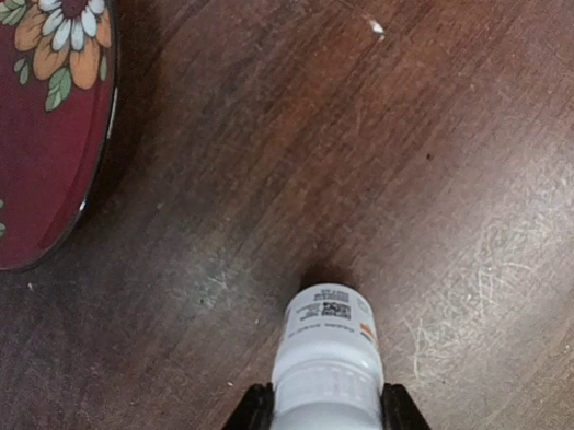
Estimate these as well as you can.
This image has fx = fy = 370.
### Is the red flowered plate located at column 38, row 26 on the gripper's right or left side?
left

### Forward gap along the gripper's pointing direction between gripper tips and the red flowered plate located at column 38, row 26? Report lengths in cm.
approximately 7cm

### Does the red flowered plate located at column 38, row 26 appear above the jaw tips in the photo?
yes

